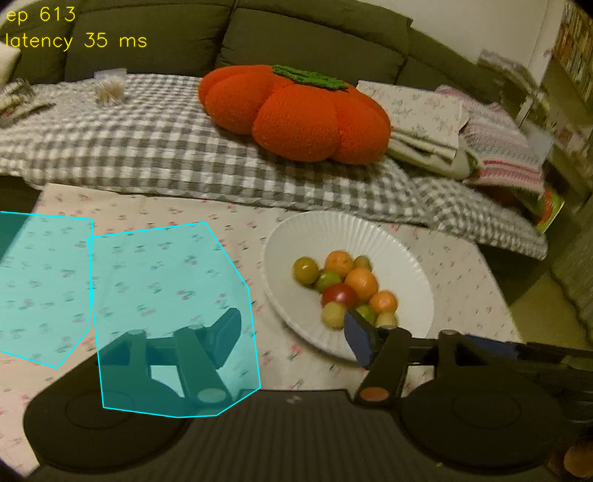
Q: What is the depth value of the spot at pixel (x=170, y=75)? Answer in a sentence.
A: Looking through the camera, the spot at pixel (x=170, y=75) is about 61.3 cm away.
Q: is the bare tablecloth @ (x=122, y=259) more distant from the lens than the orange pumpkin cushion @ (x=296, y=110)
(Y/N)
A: N
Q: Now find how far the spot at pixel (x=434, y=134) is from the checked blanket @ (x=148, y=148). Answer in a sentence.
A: Taking depth into account, the checked blanket @ (x=148, y=148) and the spot at pixel (x=434, y=134) are 59.1 cm apart.
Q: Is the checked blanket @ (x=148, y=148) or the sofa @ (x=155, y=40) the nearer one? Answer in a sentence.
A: Between the checked blanket @ (x=148, y=148) and the sofa @ (x=155, y=40), the lens is nearest to the checked blanket.
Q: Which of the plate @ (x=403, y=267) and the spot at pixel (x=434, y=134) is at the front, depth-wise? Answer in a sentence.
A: Measured from the camera, the closer of the plate @ (x=403, y=267) and the spot at pixel (x=434, y=134) is the plate @ (x=403, y=267).
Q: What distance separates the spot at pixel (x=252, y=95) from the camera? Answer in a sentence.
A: Relative to the camera, the spot at pixel (x=252, y=95) sits at a depth of 35.2 cm.
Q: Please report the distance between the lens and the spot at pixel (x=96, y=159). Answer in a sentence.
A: The estimated depth of the spot at pixel (x=96, y=159) from the camera is 31.9 cm.
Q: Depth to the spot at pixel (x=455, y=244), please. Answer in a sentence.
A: Measured from the camera, the spot at pixel (x=455, y=244) is 45.6 cm away.
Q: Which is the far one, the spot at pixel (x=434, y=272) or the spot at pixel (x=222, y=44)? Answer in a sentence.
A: Measured from the camera, the farther of the spot at pixel (x=434, y=272) and the spot at pixel (x=222, y=44) is the spot at pixel (x=222, y=44).
